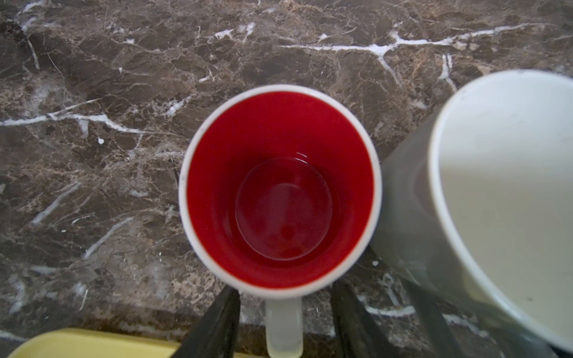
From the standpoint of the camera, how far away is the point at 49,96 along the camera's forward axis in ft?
0.622

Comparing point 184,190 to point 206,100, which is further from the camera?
point 206,100

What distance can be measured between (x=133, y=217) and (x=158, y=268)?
43 mm

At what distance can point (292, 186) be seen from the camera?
5.48 inches

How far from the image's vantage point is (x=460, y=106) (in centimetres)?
7.0

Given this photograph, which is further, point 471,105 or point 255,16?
point 255,16

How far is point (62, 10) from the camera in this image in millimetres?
219

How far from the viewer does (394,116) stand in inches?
7.20

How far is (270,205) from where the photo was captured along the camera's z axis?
5.38 inches

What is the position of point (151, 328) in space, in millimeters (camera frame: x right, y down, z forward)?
(-93, 98, 138)

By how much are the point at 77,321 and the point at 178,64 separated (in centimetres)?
21.1

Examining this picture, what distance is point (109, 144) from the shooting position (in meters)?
0.176

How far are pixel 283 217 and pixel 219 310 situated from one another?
2.74 inches

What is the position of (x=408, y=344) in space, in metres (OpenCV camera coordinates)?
(0.083, 0.106, 0.136)

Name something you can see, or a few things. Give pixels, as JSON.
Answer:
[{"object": "cream mug", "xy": [502, 185]}]

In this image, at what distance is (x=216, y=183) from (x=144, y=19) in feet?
0.742

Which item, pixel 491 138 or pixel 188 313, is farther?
pixel 188 313

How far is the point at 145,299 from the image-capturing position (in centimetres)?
14.3
